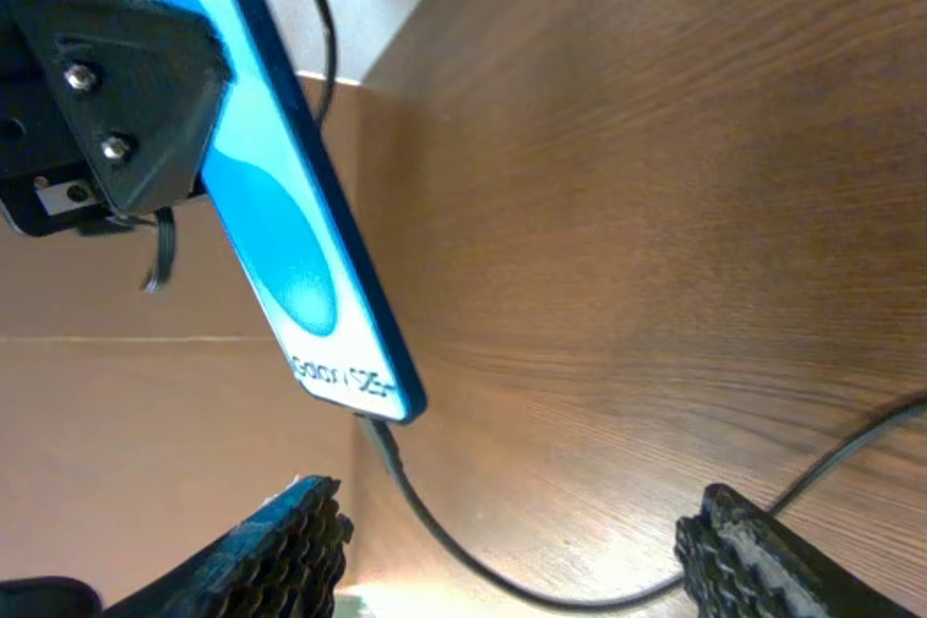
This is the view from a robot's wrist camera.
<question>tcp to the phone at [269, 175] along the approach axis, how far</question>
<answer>7.8 cm.</answer>
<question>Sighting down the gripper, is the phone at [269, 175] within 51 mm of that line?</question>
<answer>No.</answer>
